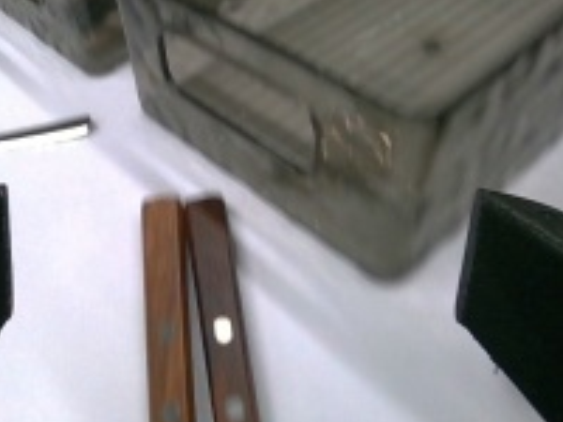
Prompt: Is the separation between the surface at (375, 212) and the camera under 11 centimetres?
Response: no

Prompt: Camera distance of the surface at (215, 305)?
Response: ~20.5 centimetres

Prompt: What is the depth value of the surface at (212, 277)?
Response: ~21.2 centimetres

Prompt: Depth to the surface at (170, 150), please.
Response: ~27.0 centimetres

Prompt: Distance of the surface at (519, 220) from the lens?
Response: ~9.0 centimetres

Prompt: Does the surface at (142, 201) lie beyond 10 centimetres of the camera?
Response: yes

